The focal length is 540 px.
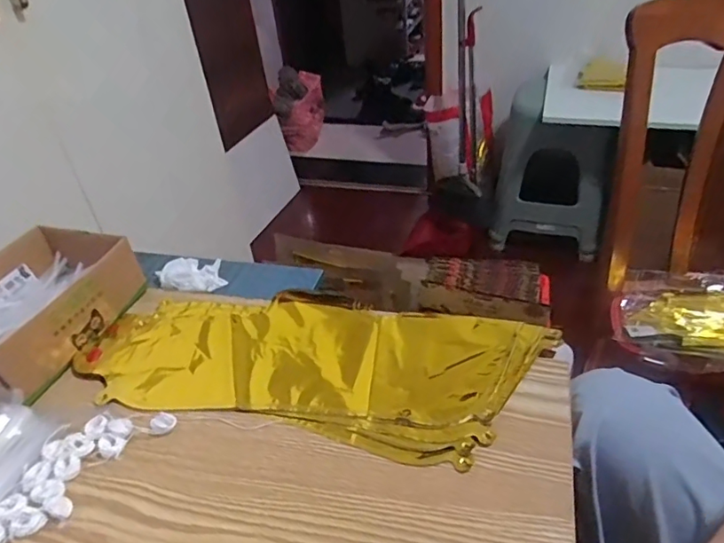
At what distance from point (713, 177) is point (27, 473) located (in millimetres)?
1065

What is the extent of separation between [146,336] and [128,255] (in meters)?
0.098

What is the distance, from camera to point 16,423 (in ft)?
1.543

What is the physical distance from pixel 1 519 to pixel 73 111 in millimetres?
1354

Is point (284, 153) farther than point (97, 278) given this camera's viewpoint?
Yes

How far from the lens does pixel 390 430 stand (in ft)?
1.448

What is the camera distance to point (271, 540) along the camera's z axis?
380mm

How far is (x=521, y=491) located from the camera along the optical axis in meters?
0.391

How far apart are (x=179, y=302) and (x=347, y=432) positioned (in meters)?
0.260

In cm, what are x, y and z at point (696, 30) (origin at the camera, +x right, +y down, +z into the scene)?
(53.8, -38.7, 84.9)

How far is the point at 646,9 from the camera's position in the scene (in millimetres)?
843

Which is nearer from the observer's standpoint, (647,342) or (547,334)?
(547,334)

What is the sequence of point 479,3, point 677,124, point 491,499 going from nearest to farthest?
point 491,499 → point 677,124 → point 479,3

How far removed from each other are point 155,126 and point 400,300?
1.130 meters

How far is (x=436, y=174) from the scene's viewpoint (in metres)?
2.117

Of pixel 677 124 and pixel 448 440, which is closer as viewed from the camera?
pixel 448 440

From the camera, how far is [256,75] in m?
2.575

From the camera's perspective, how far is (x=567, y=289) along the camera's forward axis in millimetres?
1706

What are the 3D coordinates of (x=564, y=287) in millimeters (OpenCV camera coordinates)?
(659, 54, 1717)

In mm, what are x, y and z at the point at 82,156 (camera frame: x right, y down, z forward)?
(-814, -334, 1621)

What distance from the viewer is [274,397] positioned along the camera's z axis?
486 mm

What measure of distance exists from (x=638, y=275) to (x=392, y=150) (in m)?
1.959

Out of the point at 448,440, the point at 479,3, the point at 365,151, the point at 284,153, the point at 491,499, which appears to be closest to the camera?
the point at 491,499
